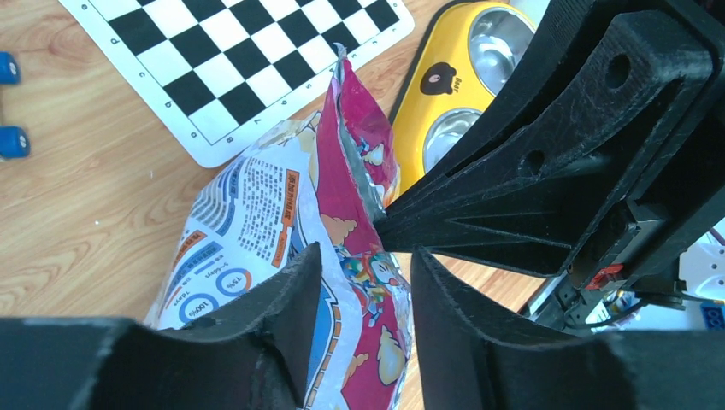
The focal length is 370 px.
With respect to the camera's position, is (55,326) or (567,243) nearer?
(55,326)

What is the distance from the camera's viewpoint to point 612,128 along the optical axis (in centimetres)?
8.7

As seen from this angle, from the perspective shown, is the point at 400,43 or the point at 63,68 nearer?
the point at 63,68

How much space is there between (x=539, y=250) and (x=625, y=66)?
8.4cm

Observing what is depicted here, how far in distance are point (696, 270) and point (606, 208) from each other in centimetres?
45.5

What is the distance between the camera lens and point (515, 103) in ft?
0.39

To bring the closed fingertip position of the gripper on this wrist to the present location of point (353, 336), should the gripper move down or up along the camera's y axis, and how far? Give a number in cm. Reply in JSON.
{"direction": "down", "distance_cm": 4.5}

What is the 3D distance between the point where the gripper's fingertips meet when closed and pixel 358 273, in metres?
0.03

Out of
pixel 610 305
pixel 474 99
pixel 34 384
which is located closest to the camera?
pixel 34 384

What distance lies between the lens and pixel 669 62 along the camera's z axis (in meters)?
0.07

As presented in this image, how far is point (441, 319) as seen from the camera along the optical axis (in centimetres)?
8.6

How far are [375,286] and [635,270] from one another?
101 millimetres

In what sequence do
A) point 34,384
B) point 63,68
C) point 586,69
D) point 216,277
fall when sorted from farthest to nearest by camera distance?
point 63,68
point 216,277
point 586,69
point 34,384

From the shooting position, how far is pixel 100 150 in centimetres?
34.6

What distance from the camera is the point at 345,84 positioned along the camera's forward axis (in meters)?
0.16

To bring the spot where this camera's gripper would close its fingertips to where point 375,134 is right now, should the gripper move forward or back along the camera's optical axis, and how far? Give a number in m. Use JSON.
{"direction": "forward", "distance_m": 0.050}

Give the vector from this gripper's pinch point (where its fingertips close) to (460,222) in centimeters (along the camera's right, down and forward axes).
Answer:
(3.7, -1.2, -0.7)

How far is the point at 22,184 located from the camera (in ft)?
1.05

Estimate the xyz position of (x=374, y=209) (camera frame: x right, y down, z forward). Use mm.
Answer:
(2, 0, 153)

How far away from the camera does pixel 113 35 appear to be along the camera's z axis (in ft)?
1.17

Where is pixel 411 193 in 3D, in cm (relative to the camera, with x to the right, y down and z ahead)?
(1.7, -0.6, 15.0)

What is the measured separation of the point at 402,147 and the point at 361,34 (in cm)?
15.5

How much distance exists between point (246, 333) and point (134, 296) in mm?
352

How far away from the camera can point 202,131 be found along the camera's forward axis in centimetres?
38.1

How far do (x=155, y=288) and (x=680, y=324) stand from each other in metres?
0.83

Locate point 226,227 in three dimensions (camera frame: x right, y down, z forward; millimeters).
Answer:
(-112, 15, 288)

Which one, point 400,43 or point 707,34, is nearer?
point 707,34
